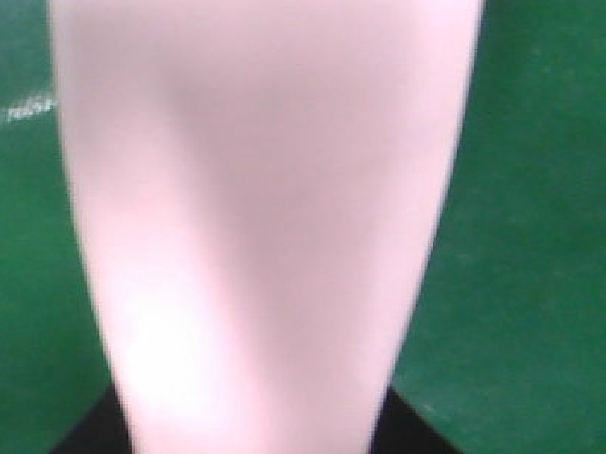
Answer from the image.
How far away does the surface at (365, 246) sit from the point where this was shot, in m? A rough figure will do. 0.08
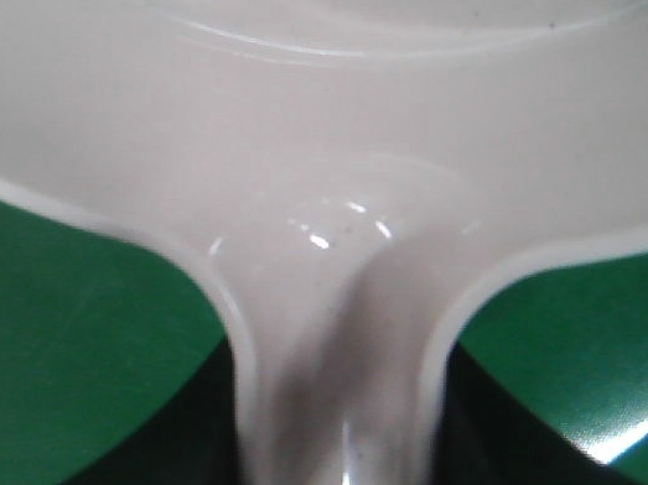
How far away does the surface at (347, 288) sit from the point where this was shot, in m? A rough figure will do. 0.11
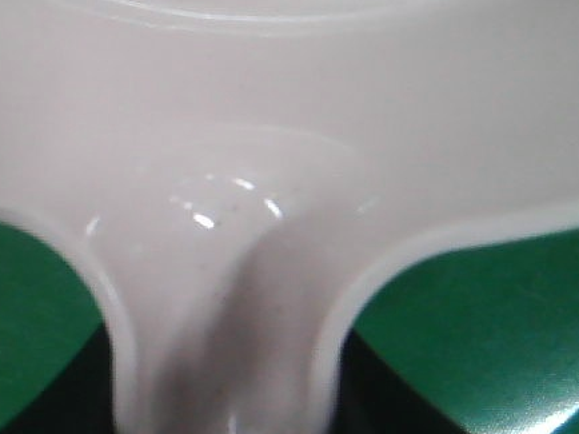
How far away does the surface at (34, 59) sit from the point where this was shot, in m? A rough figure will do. 0.11
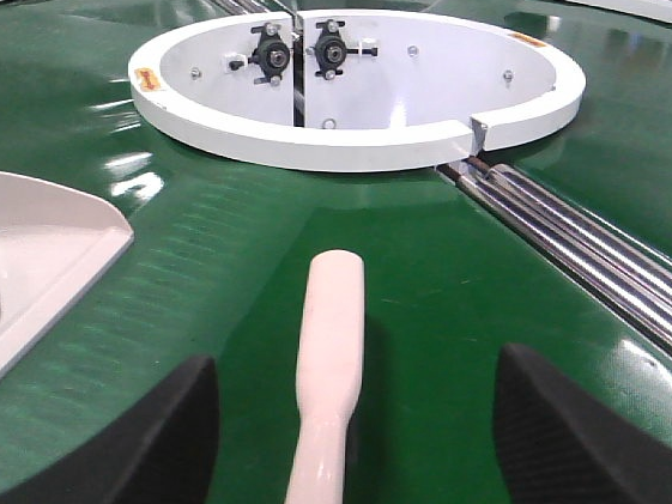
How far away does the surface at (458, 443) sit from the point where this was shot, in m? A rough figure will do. 0.36
